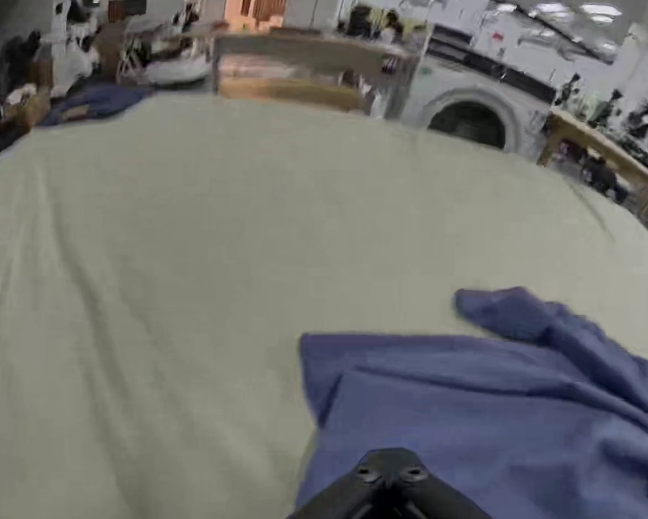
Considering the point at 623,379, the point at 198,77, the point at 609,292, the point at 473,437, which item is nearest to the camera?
the point at 473,437

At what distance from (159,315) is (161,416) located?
0.289ft

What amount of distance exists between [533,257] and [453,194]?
0.169m

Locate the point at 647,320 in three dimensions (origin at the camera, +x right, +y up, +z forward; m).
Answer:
(0.548, -0.080, 0.333)

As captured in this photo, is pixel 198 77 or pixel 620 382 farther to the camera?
pixel 198 77

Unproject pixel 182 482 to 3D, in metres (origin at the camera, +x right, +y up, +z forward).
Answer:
(-0.097, -0.132, 0.153)

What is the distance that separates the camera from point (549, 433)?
0.176 m

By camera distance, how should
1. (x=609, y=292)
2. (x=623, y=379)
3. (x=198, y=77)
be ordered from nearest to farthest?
1. (x=623, y=379)
2. (x=609, y=292)
3. (x=198, y=77)

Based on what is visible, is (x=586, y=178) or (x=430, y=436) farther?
(x=586, y=178)

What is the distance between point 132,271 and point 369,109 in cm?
141.4

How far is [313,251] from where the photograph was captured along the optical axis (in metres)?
0.327

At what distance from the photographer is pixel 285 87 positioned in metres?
1.486

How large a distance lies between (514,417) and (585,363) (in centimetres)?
11.7

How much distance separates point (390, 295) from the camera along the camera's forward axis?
294 mm

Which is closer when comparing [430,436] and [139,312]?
[430,436]

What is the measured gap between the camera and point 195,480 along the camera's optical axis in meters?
0.156

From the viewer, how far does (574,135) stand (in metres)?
1.022

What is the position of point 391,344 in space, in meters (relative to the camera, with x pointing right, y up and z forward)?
(0.053, -0.067, 0.239)

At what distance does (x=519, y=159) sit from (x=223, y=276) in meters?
0.883

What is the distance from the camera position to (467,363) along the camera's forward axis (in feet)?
0.738

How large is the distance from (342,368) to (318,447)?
0.062 metres

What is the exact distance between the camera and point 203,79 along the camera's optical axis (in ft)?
10.292

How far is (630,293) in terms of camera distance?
14.94 inches
